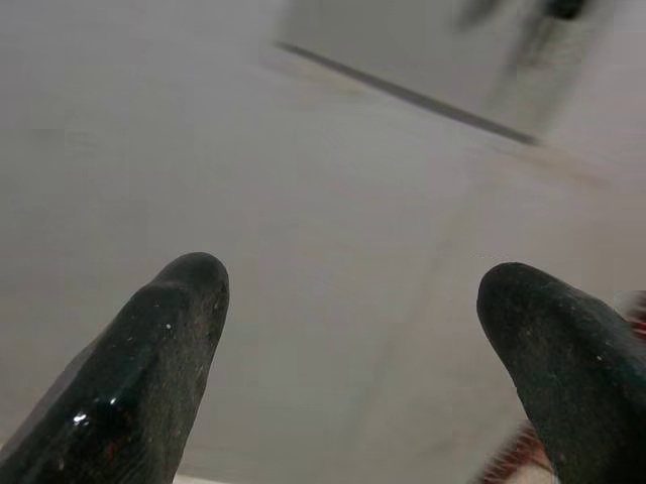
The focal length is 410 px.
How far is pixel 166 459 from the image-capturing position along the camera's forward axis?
2.77 inches

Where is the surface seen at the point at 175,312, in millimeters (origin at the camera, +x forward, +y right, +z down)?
(70, -26, 12)

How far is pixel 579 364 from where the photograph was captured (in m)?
0.067

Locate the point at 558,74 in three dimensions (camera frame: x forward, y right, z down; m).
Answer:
(0.414, 0.236, -0.170)

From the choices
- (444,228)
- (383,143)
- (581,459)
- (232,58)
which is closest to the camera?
(581,459)

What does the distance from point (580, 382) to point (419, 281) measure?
0.479 meters

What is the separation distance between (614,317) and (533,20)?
412 mm

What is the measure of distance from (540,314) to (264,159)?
39.4cm

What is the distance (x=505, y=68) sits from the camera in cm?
40.9

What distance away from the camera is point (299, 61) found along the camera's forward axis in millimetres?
394

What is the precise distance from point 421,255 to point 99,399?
488 millimetres

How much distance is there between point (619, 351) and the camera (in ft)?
0.207

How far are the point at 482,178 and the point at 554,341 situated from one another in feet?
1.417

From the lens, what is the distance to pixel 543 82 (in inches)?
16.44

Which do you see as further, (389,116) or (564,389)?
(389,116)

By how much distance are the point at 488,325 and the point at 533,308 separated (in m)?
0.021

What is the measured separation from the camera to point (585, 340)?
6.7 centimetres

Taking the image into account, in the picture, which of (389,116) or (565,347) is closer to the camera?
(565,347)

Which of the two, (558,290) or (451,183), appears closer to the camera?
(558,290)

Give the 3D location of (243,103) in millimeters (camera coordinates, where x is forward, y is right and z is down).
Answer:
(410, -83, -138)

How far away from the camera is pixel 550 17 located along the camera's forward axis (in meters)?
0.385

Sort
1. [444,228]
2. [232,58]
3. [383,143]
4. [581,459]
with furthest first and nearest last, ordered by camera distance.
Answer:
[444,228] → [383,143] → [232,58] → [581,459]

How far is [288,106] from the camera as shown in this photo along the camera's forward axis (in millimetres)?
415
